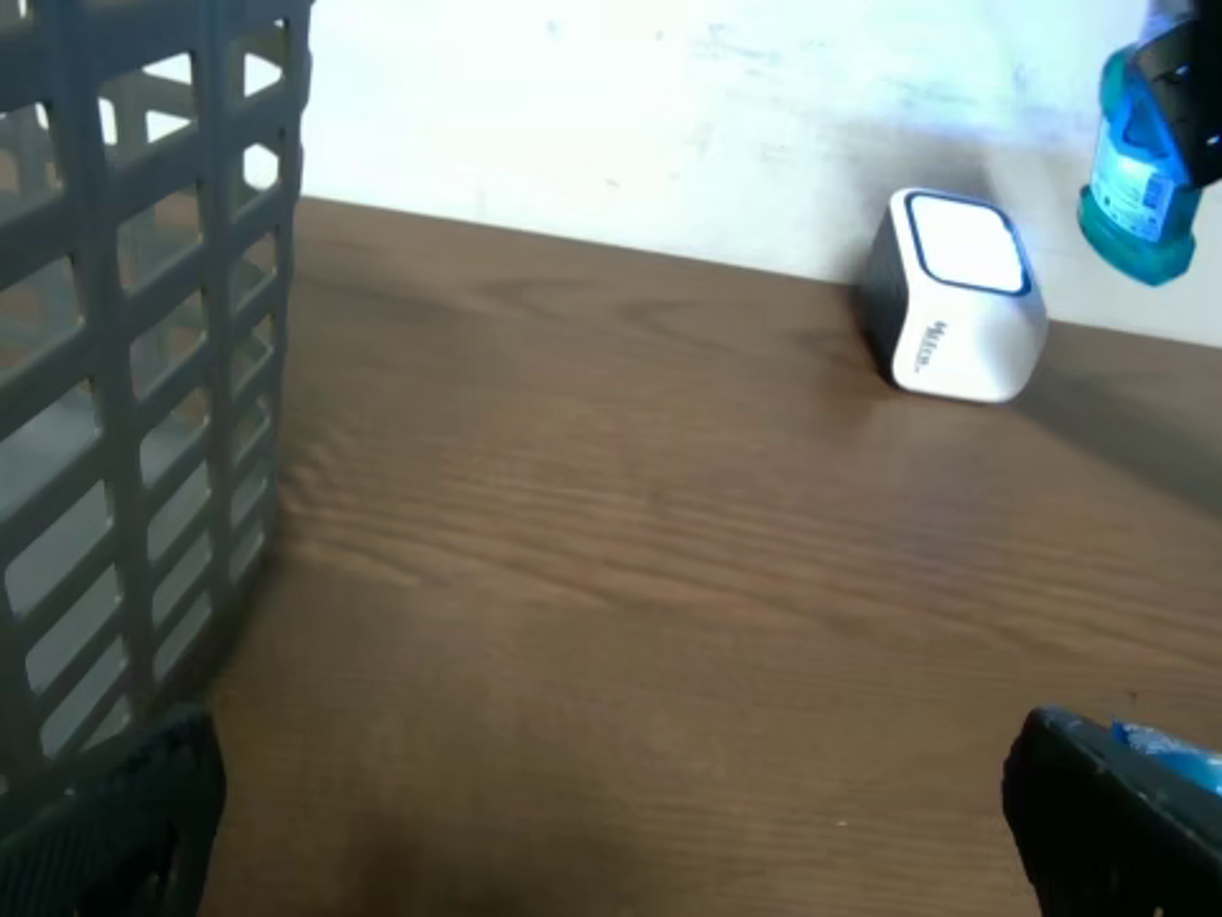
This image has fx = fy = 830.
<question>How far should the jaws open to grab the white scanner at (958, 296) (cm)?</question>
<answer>Around 12.0 centimetres</answer>
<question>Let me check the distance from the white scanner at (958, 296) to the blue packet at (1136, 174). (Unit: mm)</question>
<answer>Around 110 millimetres</answer>
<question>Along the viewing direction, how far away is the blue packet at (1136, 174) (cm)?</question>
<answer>Around 37.2 centimetres</answer>
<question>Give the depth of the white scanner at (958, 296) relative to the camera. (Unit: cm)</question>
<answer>Around 46.7 centimetres</answer>
